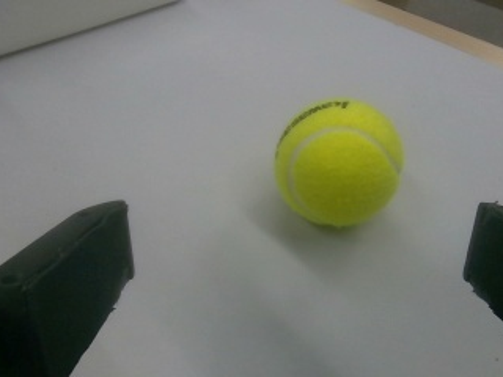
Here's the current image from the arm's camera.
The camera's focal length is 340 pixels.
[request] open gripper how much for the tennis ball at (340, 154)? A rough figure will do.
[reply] Roughly 6 centimetres.
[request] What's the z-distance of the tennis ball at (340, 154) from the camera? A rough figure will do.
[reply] It's about 16 centimetres away.
